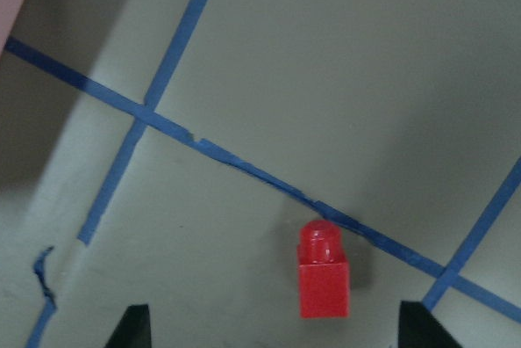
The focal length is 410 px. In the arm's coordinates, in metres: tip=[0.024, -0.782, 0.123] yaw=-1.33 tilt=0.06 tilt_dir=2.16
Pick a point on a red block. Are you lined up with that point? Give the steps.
Red block: pixel (323, 262)
Going straight down, the gripper lands at: (269, 225)
Error right in the image ≈ 0.032 m
Error up in the image ≈ -0.015 m
Image right, in the arm's axes = (cos(yaw), sin(yaw)) = (cos(-1.33), sin(-1.33)) = (0.238, -0.971)
Image up, in the arm's axes = (-sin(yaw), cos(yaw)) = (0.971, 0.238)
Move = error right · image right + error up · image up = 0.032 · (0.238, -0.971) + (-0.015) · (0.971, 0.238) = (-0.007, -0.035) m
New position = tip + move = (0.024, -0.782) + (-0.007, -0.035) = (0.017, -0.817) m
Distance to move = √((-0.007)² + (-0.035)²) = 0.036 m
Lined up (within 0.02 m)? 0.036 ≥ 0.02, so no
